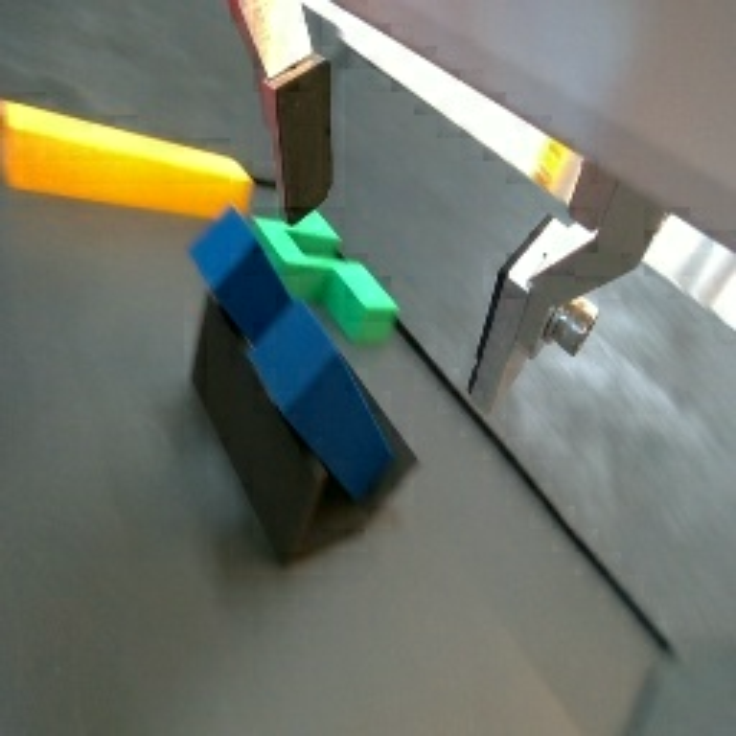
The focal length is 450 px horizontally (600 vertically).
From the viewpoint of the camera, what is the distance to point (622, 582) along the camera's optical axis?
1.077 ft

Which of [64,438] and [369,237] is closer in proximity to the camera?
[64,438]

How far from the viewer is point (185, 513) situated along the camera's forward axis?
0.22m

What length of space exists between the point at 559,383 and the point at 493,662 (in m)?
0.22

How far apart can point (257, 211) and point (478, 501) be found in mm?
344

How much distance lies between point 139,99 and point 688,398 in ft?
1.83

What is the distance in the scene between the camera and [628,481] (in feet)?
1.16

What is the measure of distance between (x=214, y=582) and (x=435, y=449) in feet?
0.65

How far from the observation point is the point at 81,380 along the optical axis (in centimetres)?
24.6

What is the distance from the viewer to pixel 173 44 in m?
0.49

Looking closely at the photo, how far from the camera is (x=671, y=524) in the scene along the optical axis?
33.4 centimetres

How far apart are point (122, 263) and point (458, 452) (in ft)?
0.92

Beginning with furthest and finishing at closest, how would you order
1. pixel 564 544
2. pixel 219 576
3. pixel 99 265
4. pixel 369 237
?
pixel 369 237 → pixel 564 544 → pixel 99 265 → pixel 219 576

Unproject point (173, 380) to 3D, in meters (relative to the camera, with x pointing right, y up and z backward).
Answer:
(-0.115, -0.005, -0.277)

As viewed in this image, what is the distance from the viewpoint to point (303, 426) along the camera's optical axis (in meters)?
0.20

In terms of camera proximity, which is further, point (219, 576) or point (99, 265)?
point (99, 265)

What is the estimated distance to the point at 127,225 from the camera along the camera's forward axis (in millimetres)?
373

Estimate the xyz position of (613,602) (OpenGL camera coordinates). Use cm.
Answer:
(18.4, -12.5, -32.2)

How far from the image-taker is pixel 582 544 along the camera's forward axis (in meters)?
0.35

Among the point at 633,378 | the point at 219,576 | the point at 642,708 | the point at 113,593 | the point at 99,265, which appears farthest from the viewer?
the point at 633,378

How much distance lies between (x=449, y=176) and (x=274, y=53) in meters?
0.42

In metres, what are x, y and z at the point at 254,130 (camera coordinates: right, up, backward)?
(-0.132, 0.226, -0.562)

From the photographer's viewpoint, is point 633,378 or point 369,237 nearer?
point 633,378
